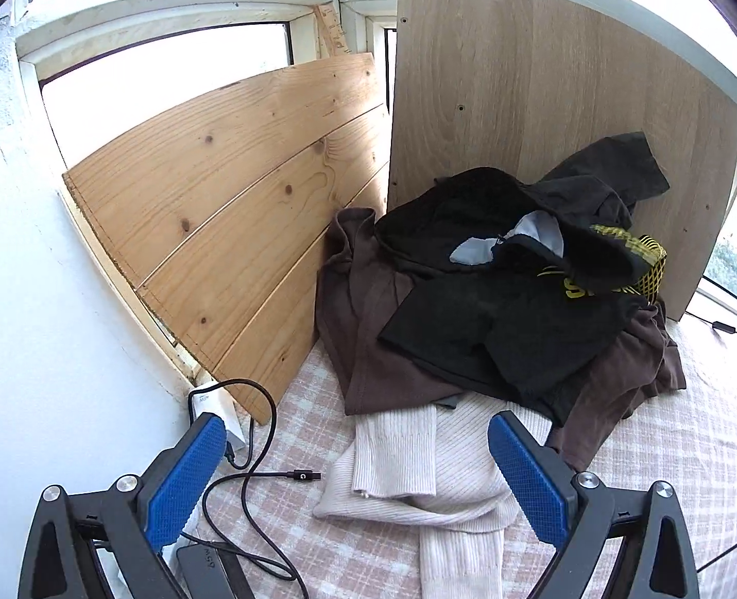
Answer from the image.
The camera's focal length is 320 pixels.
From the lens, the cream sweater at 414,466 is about 212mm away.
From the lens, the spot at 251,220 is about 244mm away.
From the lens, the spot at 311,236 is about 325mm away.
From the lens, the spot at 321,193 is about 330mm away.
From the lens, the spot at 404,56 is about 324mm away.
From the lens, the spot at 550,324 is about 251mm away.
